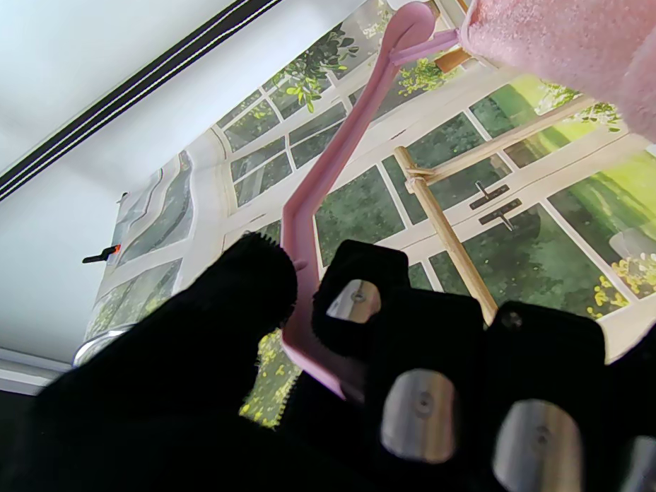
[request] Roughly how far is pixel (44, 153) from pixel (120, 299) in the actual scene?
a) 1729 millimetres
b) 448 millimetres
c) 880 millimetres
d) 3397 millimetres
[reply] b)
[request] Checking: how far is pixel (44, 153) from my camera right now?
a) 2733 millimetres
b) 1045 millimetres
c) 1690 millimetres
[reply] b)
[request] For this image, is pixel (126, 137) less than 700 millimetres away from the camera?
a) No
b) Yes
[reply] a)
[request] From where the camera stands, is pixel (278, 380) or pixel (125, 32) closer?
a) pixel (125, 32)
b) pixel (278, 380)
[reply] b)
